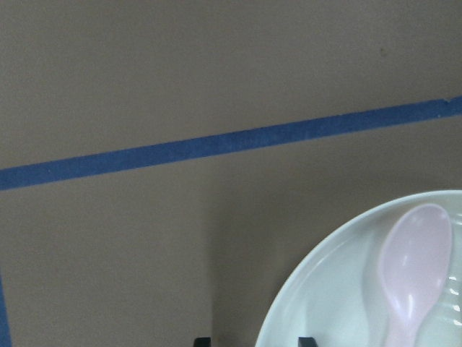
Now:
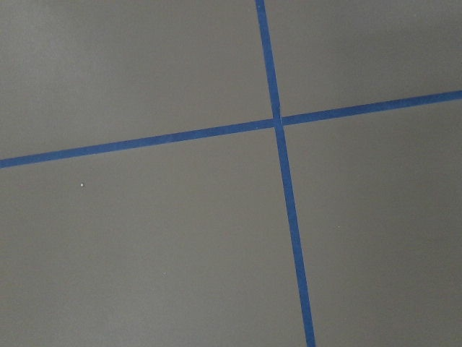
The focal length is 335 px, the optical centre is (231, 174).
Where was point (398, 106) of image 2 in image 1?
[253, 145]
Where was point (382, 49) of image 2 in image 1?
[215, 21]
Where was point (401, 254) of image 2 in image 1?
out of view
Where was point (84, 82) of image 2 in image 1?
out of view
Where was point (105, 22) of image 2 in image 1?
out of view
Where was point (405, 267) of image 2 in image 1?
out of view
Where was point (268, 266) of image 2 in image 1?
out of view
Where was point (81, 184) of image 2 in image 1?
out of view
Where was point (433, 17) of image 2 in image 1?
out of view
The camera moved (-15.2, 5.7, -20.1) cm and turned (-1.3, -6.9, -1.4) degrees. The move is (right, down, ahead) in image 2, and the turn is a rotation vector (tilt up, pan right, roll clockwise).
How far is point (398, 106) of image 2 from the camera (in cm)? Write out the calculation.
Match in image 1: (253, 145)
Lens distortion: small
With the camera's turn undone = (253, 145) rotated by (1.3, 6.9, 1.4) degrees = (295, 138)
Disparity in x = 295 - 398 = -103 px
Pixels from centre = 295 - 231 = 64 px
Depth = (focal length * move right - pixels from centre * move ahead) / disparity = (335 * (-15.2) - 64 * (-20.1)) / (-103) = (-5092 - (-1286.4)) / (-103) = -3805.6 / (-103) = 36.9 cm
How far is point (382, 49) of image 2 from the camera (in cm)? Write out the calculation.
Match in image 1: (215, 21)
Lens distortion: small
With the camera's turn undone = (215, 21) rotated by (1.3, 6.9, 1.4) degrees = (259, 12)
Disparity in x = 259 - 382 = -123 px
Pixels from centre = 259 - 231 = 28 px
Depth = (focal length * move right - pixels from centre * move ahead) / disparity = (335 * (-15.2) - 28 * (-20.1)) / (-123) = (-5092 - (-562.8)) / (-123) = -4529.2 / (-123) = 36.8 cm
